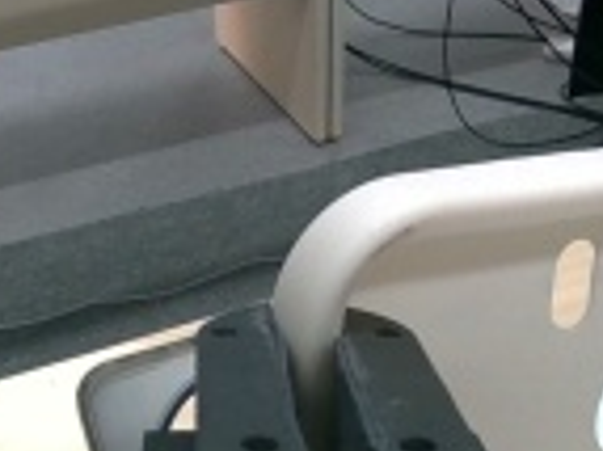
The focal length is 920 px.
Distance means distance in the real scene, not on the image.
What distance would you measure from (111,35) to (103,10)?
84.8 cm

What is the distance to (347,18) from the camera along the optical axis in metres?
2.380

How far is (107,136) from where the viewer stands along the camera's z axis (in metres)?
1.986

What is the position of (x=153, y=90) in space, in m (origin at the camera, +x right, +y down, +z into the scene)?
(-0.350, -0.313, 2.165)

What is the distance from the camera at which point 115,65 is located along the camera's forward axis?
2272 millimetres

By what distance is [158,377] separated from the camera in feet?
0.695

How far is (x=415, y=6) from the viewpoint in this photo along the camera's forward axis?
246.5 centimetres

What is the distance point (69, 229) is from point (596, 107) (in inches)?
41.70

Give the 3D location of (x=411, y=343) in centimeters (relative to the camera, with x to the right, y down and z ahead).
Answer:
(1.2, 1.3, 10.1)

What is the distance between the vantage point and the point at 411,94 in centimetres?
208.9

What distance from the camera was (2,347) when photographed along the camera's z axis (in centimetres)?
143.3

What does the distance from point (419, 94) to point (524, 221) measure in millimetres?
1992

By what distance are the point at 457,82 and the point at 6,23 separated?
3.339ft

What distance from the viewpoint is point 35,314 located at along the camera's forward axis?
1502 mm

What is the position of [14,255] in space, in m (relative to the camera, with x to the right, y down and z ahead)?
(-0.525, 0.054, 1.636)

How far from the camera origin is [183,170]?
186.6cm
